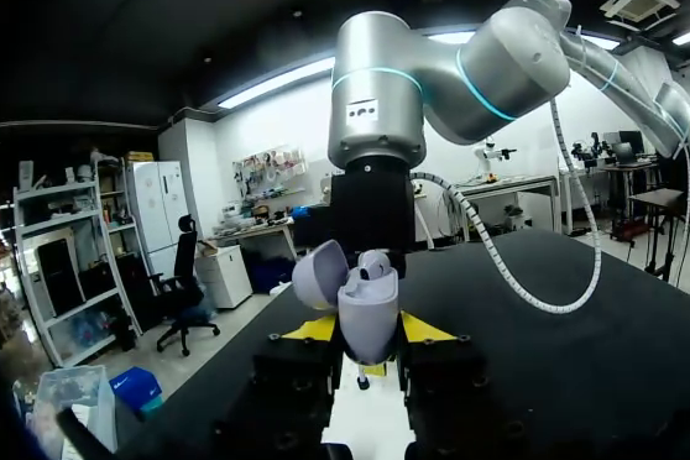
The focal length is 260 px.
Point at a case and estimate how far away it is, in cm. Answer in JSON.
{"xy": [367, 319], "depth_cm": 9.8}
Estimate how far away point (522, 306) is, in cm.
30.6
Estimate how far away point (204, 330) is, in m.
1.885
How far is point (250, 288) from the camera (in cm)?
266.3
